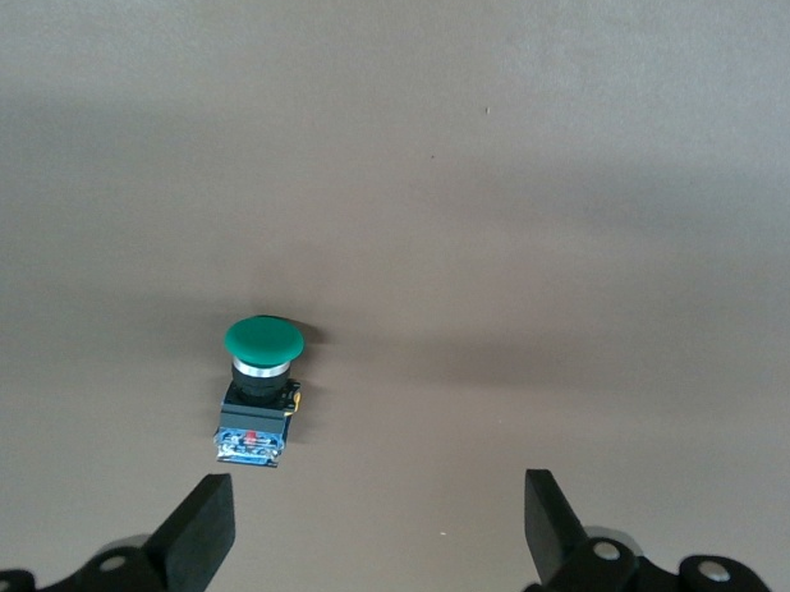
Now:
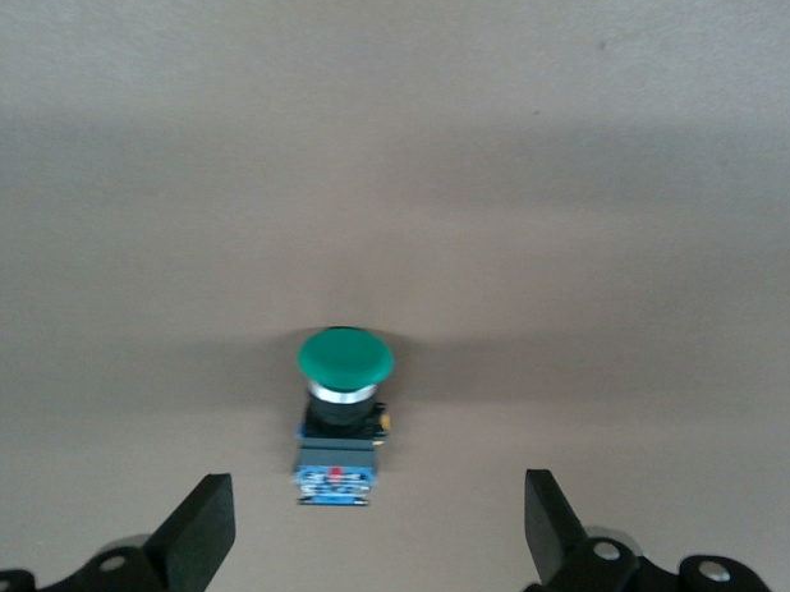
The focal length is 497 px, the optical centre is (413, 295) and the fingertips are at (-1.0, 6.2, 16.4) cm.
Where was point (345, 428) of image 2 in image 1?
[260, 399]
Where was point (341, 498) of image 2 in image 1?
[255, 458]
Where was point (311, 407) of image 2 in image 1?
[232, 378]
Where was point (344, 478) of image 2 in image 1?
[258, 442]
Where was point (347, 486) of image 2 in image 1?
[260, 449]
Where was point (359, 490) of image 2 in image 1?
[271, 453]
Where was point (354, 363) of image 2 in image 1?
[271, 344]
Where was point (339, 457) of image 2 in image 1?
[254, 422]
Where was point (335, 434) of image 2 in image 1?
[252, 402]
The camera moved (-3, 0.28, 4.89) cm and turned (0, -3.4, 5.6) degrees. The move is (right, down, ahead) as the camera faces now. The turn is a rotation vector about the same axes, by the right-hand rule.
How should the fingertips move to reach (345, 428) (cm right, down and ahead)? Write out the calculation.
Same point in image 1: (260, 399)
Lens distortion: small
With the camera's turn undone = (260, 399) rotated by (0, 3.4, -5.6) degrees = (302, 410)
Parallax in x = 302 − 345 = -43 px
Pixels from centre = 302 − 413 = -111 px
Depth = (focal length × move right − pixels from centre × move ahead) ÷ parallax = (497 × (-3) − (-111) × 4.89) ÷ (-43) = (-1491 − (-542.79)) ÷ (-43) = -948.21 ÷ (-43) = 22.1 cm
Right of the camera = (x − centre x) × depth ÷ focal length = (345 − 413) × 22.1 ÷ 497 = -3.0 cm
Down from the camera = (y − centre y) × depth ÷ focal length = (428 − 295) × 22.1 ÷ 497 = 5.9 cm
Offset = (right, down, depth) − fingertips = (-3.0, 5.9, 22.1) − (-1.0, 6.2, 16.4) = (-2.0, -0.3, 5.7) cm
Between the fingers? no
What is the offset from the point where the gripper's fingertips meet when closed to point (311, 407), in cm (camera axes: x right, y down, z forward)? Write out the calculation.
Same point in image 1: (232, 378)
Lens distortion: small
With the camera's turn undone = (232, 378) rotated by (0, 3.4, -5.6) degrees = (273, 392)
Parallax in x = 273 − 311 = -38 px
Pixels from centre = 273 − 413 = -140 px
Depth = (focal length × move right − pixels from centre × move ahead) ÷ parallax = (497 × (-3) − (-140) × 4.89) ÷ (-38) = (-1491 − (-684.6)) ÷ (-38) = -806.4 ÷ (-38) = 21.2 cm
Right of the camera = (x − centre x) × depth ÷ focal length = (311 − 413) × 21.2 ÷ 497 = -4.4 cm
Down from the camera = (y − centre y) × depth ÷ focal length = (407 − 295) × 21.2 ÷ 497 = 4.8 cm
Offset = (right, down, depth) − fingertips = (-4.4, 4.8, 21.2) − (-1.0, 6.2, 16.4) = (-3.4, -1.4, 4.8) cm
Between the fingers? no
